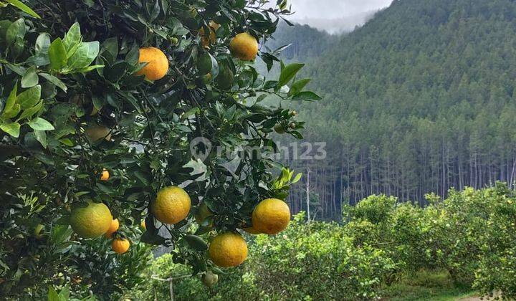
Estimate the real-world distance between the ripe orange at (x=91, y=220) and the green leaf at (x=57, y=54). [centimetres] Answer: 36.5 cm.
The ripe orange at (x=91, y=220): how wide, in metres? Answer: 0.069 m.
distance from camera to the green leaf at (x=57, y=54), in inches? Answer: 32.5 in.
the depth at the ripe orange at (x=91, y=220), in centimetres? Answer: 106.2 cm.
